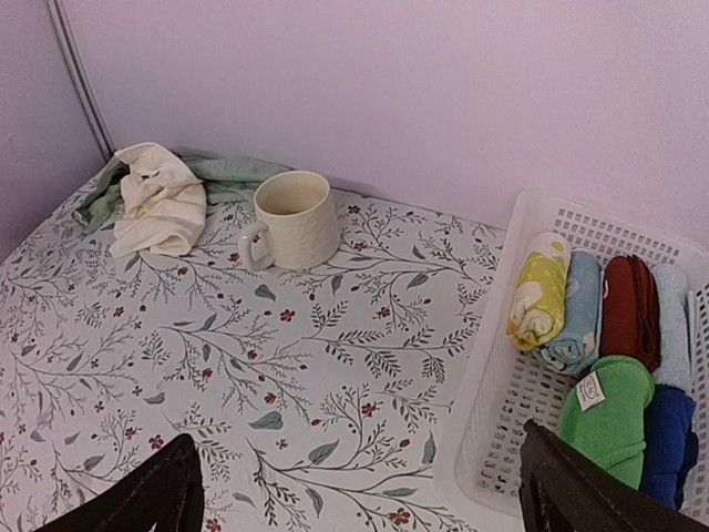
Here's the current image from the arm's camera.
Q1. Hit the green towel at (606, 432) sideways toward the nearest side edge of the frame. Which way is that, right or left?
A1. right

Q2. Is the green towel at (606, 432)'s pixel x-coordinate greater than half the image width?
A2. yes

Q3. If the mug were moved to the opposite side of the gripper, would it then be to the left of the gripper from the camera's view?
A3. no

